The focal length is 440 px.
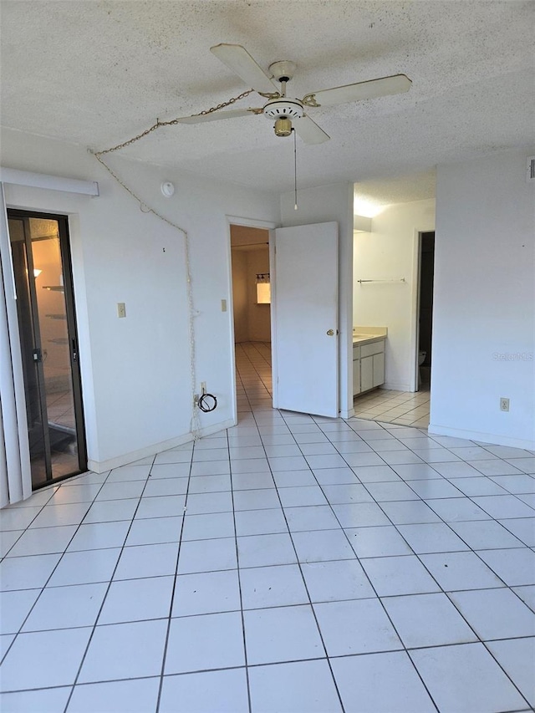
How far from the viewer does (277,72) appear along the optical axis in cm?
204

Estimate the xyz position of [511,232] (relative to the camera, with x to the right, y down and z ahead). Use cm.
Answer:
(192, -97, 345)

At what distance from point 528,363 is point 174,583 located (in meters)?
3.07

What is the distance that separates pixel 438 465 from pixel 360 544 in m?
1.29

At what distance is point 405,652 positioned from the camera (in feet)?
5.30

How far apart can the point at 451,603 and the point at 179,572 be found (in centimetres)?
123

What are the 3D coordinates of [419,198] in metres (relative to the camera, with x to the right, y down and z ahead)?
(1.75, -1.83, 5.06)

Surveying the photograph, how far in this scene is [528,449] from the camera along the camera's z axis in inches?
140

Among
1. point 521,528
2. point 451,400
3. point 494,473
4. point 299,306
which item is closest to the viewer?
point 521,528

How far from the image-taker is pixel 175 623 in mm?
1775

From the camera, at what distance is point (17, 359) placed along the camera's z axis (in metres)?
2.67

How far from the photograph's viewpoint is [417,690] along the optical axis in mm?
1462

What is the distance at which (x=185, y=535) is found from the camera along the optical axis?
241 centimetres

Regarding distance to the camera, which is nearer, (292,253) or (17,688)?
(17,688)

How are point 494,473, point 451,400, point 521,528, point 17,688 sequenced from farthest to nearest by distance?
point 451,400 > point 494,473 > point 521,528 > point 17,688

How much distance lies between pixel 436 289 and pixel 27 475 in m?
3.48

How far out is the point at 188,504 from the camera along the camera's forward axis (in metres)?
2.77

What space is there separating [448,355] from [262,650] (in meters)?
2.98

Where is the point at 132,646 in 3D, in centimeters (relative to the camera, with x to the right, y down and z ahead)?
(-51, 110, 166)

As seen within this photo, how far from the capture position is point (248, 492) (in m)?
2.91

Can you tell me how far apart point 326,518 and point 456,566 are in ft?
2.39

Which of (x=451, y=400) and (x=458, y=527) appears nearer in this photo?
(x=458, y=527)
